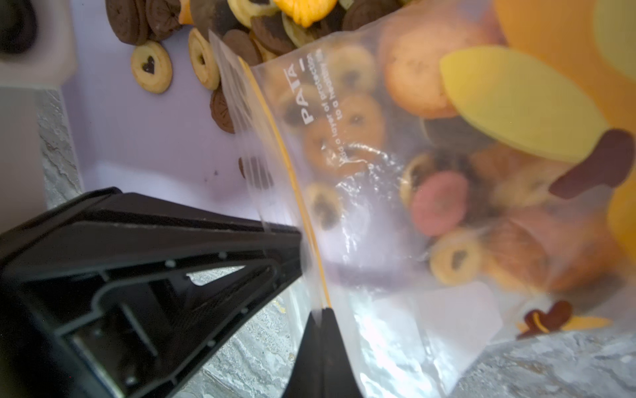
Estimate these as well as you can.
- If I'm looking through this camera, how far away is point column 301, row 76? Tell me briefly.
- It's 10.3 cm away.
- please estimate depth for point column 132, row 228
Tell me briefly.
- Roughly 7.5 cm.
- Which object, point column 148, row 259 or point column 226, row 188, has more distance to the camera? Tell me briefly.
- Point column 226, row 188 is the more distant one.
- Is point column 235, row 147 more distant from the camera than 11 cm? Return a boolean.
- True
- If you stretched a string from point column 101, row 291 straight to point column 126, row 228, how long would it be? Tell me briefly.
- Looks like 1.9 cm.
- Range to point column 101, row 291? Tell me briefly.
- It's about 6.3 cm away.
